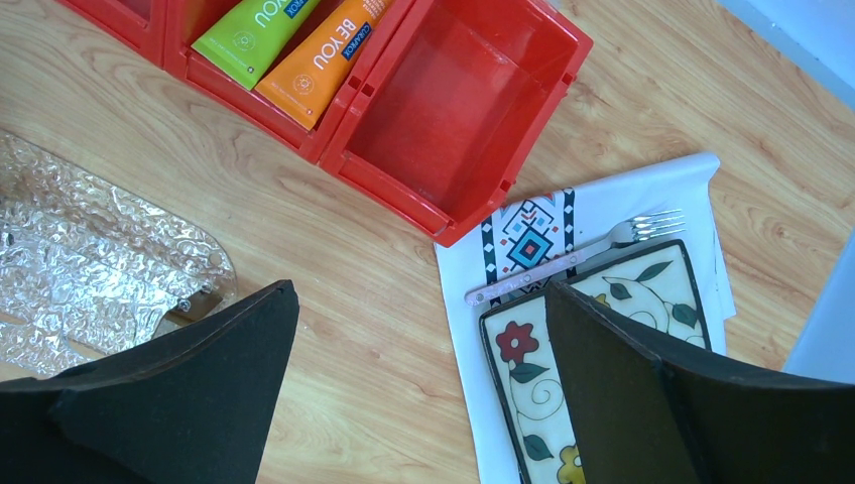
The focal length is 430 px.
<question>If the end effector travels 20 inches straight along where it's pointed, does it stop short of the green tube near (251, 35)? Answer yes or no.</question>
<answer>No.</answer>
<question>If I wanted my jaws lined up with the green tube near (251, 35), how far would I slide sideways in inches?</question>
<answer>4.4 inches to the left.</answer>
